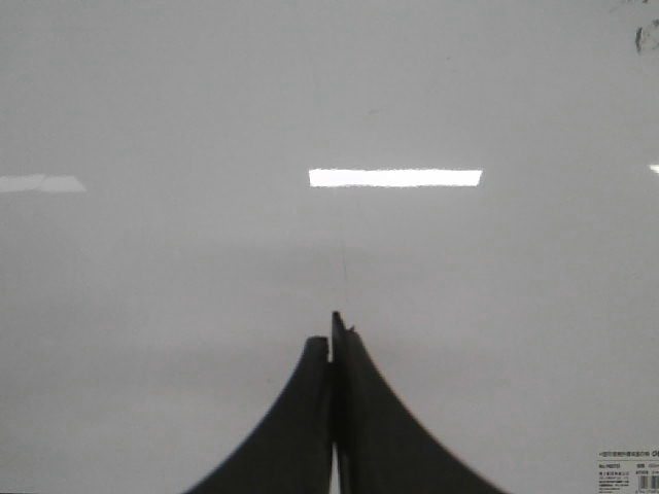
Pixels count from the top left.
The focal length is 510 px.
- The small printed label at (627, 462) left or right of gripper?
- Right
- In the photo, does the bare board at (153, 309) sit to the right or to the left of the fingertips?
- Left
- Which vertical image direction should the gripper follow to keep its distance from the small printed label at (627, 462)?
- Up
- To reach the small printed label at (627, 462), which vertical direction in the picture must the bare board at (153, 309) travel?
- Down
